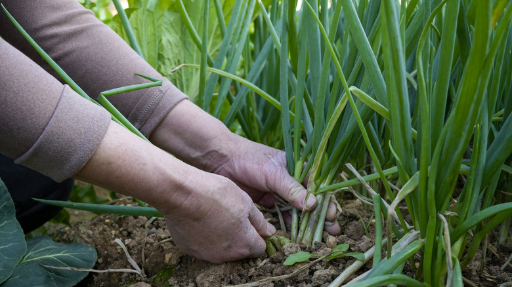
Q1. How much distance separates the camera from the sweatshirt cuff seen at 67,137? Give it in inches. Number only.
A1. 30.7

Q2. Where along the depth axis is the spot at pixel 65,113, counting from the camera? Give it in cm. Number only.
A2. 78.2

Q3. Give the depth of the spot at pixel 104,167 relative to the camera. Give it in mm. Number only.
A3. 801

